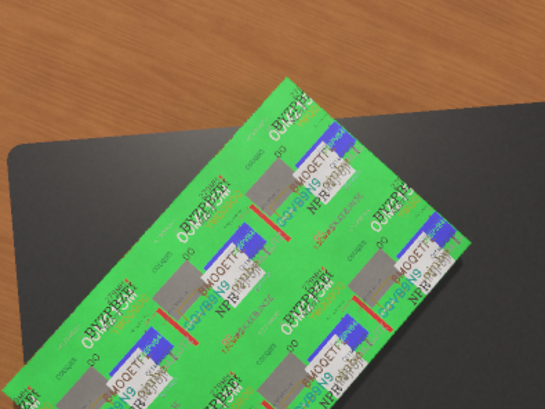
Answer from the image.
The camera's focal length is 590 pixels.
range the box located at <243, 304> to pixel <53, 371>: 4.8 inches.
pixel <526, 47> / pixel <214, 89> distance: 8.6 inches.
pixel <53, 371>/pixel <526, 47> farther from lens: Pixel <526, 47>.
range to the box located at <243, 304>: 14.1 inches.
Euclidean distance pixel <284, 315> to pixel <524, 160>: 7.9 inches.
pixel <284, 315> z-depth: 14.2 inches.
